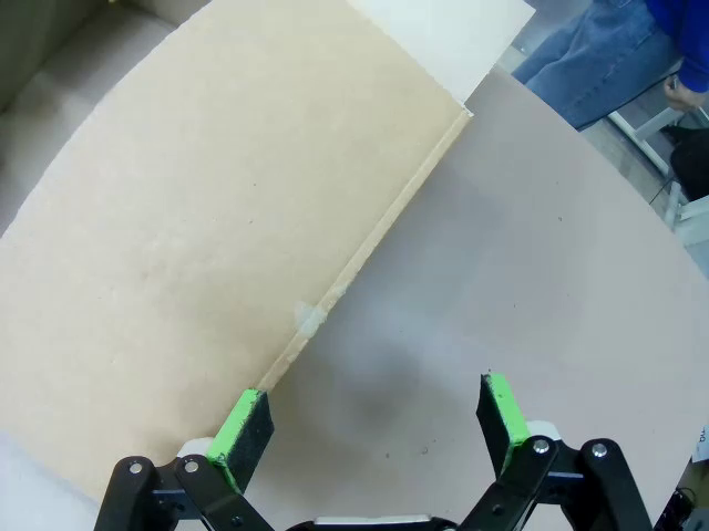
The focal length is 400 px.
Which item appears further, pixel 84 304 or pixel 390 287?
pixel 390 287

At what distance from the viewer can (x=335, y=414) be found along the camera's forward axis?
9.86 inches

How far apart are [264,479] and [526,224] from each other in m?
0.265

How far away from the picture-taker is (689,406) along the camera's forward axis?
11.56 inches

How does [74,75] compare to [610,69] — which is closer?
[74,75]

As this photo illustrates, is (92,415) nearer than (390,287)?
Yes

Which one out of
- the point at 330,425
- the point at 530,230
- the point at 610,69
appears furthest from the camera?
the point at 610,69

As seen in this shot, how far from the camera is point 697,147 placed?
1.430 m

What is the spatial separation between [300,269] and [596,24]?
891 millimetres

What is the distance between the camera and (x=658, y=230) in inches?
12.37

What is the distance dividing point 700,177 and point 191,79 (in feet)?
7.373

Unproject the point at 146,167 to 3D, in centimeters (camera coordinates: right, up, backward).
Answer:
(-7.8, 3.9, -12.9)

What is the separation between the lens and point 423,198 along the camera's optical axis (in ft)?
0.923

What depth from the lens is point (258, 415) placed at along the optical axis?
12.9 centimetres

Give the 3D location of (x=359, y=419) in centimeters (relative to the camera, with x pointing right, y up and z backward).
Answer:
(0.0, -9.6, -25.2)

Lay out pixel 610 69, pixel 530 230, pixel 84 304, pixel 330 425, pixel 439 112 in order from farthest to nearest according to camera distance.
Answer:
pixel 610 69
pixel 530 230
pixel 330 425
pixel 439 112
pixel 84 304

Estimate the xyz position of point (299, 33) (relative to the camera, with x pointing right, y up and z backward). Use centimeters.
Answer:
(-2.5, 10.1, -14.7)

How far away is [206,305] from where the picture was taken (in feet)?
0.454

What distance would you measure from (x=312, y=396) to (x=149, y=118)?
19.0 cm

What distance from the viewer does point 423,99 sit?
0.169 meters

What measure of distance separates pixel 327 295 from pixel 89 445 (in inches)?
4.49

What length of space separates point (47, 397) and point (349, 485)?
0.195m

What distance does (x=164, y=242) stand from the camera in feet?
0.434
